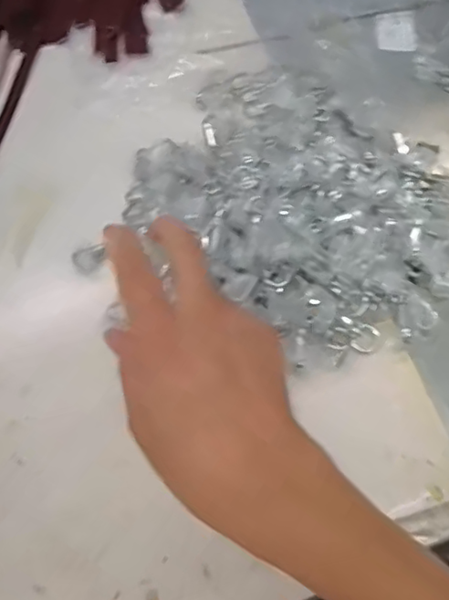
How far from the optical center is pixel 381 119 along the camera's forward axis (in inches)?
22.00

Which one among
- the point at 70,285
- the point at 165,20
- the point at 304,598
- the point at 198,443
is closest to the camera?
the point at 198,443

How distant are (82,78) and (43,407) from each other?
0.34 meters

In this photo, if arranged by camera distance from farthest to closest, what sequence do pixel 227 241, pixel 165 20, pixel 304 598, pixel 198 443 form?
pixel 165 20
pixel 227 241
pixel 304 598
pixel 198 443

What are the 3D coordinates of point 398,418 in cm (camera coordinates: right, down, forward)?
(13.5, 9.0, 46.0)

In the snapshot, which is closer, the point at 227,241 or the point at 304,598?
the point at 304,598

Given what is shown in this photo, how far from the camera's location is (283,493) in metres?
0.30

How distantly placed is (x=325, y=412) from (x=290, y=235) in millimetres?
138

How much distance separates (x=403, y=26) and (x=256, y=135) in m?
0.23

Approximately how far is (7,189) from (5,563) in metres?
0.32

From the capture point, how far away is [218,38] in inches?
24.25

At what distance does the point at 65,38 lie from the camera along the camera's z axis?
2.137ft

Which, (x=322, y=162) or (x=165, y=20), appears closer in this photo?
(x=322, y=162)

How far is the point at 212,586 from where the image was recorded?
1.436 feet

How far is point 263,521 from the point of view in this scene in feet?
1.00

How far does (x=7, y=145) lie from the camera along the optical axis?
0.61 metres

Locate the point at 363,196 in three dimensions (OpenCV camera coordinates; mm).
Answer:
(122, -90, 500)

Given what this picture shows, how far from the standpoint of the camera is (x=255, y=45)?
607 mm

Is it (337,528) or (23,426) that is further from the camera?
(23,426)

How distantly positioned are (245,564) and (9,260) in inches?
12.61

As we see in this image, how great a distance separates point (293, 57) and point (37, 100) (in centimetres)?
27.2

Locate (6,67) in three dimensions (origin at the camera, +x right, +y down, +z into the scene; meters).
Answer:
(-0.236, -0.256, 0.648)

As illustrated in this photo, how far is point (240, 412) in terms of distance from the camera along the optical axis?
0.987ft
